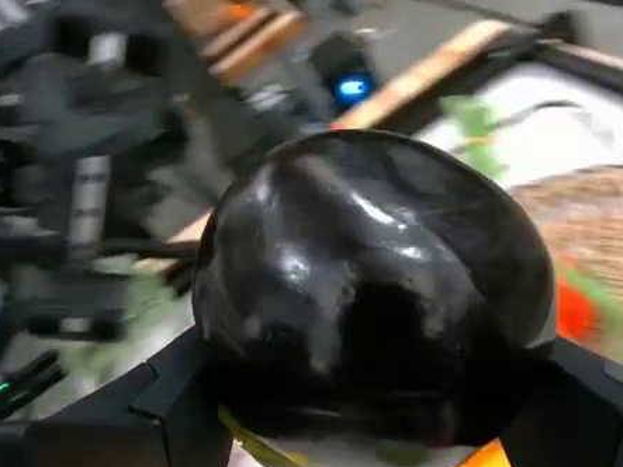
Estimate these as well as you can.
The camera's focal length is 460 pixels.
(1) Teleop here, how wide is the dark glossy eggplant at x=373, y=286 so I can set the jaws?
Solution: 5.9 cm
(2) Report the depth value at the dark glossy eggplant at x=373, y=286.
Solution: 6.4 cm
